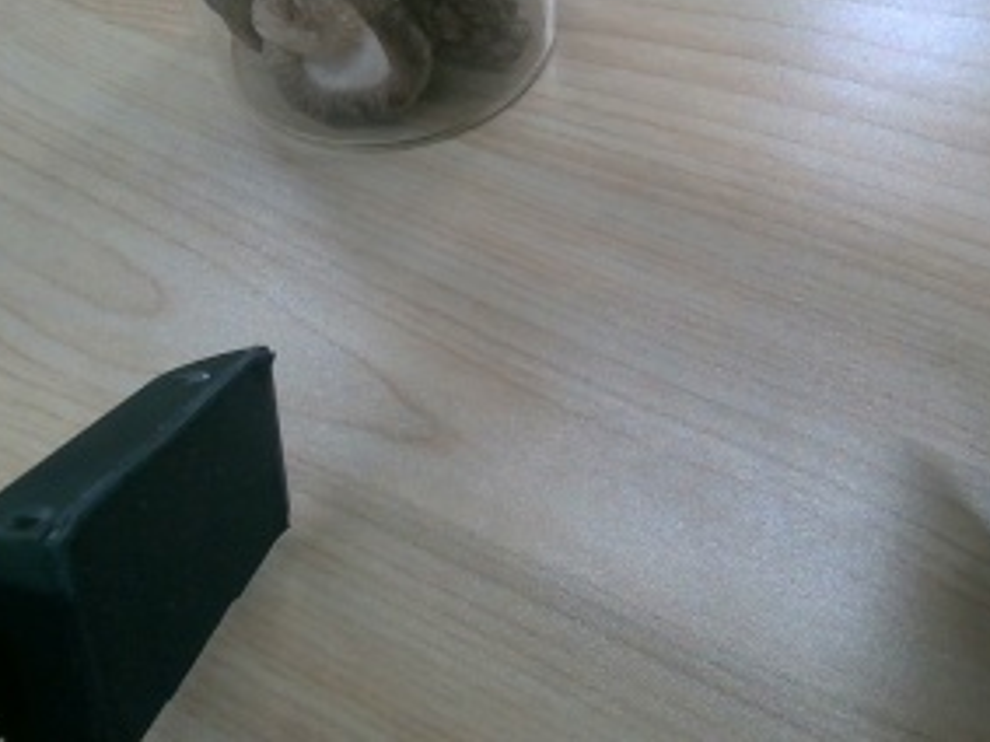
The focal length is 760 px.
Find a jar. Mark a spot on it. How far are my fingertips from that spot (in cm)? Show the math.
Where the fingertips would meet: pixel (639, 365), depth ≈ 11.2 cm
Jar: pixel (372, 1), depth ≈ 11.2 cm
Forward = object depth − fingertip depth = 11.2 − 11.2 = 0.0 cm
Right of the fingertips ≈ -3.9 cm
Down from the fingertips ≈ -5.4 cm
Total distance = √(forward² + right² + down²) = √(0.0² + (-3.9)² + (-5.4)²) = 6.7 cm
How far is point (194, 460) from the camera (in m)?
0.067
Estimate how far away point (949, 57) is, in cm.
14.3
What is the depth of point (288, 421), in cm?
10.7
